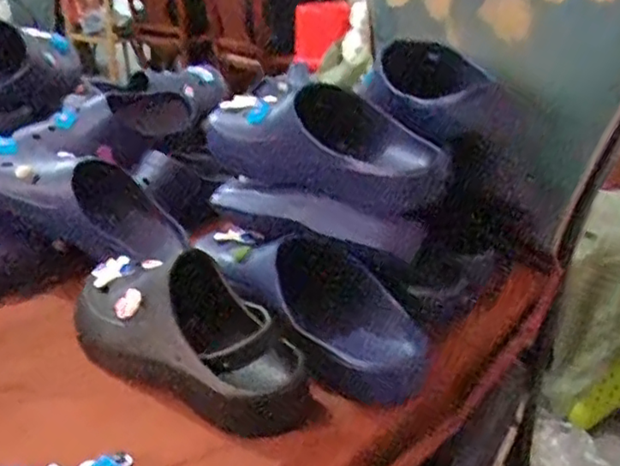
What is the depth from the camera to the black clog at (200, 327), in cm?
56.3
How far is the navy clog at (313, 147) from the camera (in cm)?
64.3
